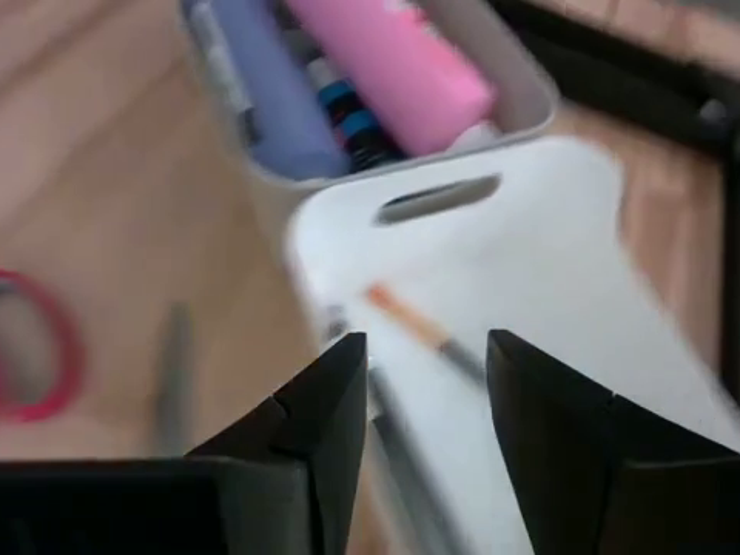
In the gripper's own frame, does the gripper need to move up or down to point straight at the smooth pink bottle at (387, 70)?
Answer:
In the gripper frame, the vertical direction toward the smooth pink bottle at (387, 70) is up.
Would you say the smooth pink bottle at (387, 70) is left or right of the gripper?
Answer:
Relative to the gripper, the smooth pink bottle at (387, 70) is on the left.
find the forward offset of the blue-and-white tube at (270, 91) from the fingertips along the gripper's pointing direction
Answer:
To be level with the blue-and-white tube at (270, 91), the gripper must still advance 15.7 cm.
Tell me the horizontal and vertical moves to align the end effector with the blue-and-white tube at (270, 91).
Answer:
Depth aside, aligning with the blue-and-white tube at (270, 91) needs a move of 6.8 cm to the left and 5.4 cm up.
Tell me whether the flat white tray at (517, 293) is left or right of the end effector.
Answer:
Relative to the end effector, the flat white tray at (517, 293) falls on the right.
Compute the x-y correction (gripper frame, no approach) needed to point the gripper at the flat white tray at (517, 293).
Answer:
The in-plane displacement from the gripper axis to the flat white tray at (517, 293) amounts to 5.3 cm to the right and 4.3 cm down.
